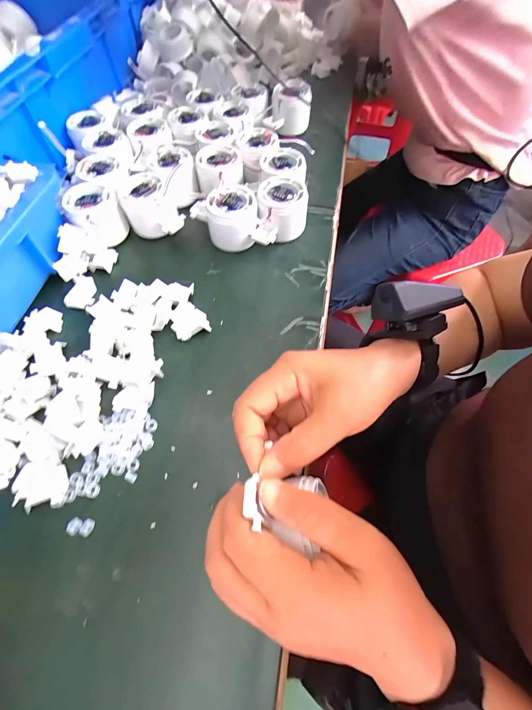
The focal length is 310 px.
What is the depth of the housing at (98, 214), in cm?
36.0
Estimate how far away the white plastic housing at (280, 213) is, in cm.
36.5
